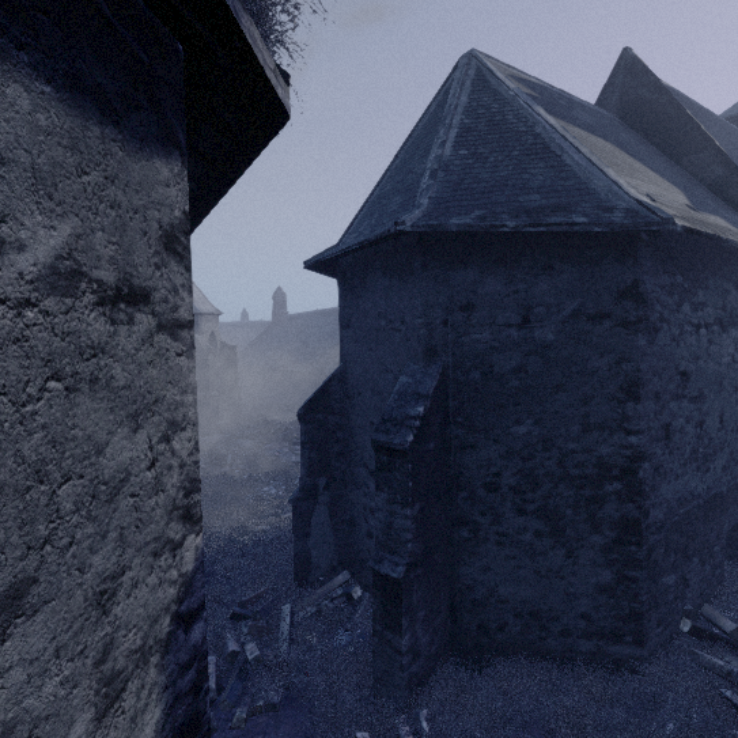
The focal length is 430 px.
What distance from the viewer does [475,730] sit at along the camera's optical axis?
20.0 ft

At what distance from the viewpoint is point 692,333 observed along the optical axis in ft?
24.9

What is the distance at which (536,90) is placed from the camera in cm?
920

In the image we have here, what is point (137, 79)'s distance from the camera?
7.00 ft

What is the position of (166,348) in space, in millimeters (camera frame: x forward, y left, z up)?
(2365, 1088, 116)

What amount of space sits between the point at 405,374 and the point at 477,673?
5.06 metres

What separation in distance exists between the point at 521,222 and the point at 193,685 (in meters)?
6.19

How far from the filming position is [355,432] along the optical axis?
925 centimetres

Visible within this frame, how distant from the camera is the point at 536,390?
6881mm

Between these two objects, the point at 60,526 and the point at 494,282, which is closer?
the point at 60,526

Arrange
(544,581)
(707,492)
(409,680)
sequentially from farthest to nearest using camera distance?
(707,492), (544,581), (409,680)

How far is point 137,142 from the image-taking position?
2.13 m

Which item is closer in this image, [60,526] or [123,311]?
[60,526]

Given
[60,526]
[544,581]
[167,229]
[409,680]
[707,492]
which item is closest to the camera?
[60,526]

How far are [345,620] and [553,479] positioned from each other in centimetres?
483

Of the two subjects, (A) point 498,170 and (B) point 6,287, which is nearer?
(B) point 6,287

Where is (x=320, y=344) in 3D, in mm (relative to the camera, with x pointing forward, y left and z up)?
(41135, 4561, 2404)

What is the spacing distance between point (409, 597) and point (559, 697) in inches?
103

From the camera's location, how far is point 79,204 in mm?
1788

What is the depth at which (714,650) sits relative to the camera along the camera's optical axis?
23.4 feet

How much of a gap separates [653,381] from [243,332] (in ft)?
227

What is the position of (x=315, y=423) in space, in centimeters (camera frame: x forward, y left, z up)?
(937, 112, -114)

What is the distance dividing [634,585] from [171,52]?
340 inches
